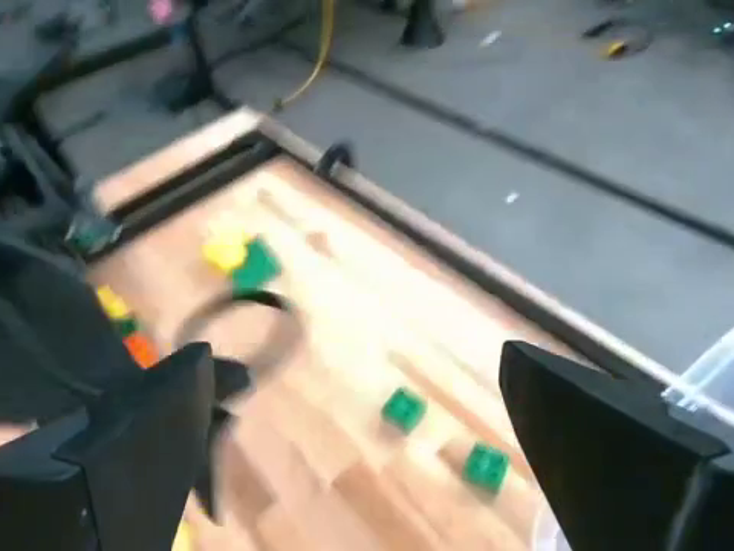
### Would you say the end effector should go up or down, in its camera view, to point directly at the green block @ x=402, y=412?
down

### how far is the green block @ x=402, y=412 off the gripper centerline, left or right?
right: 73 mm

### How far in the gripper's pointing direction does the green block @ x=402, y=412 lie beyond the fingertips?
308 mm

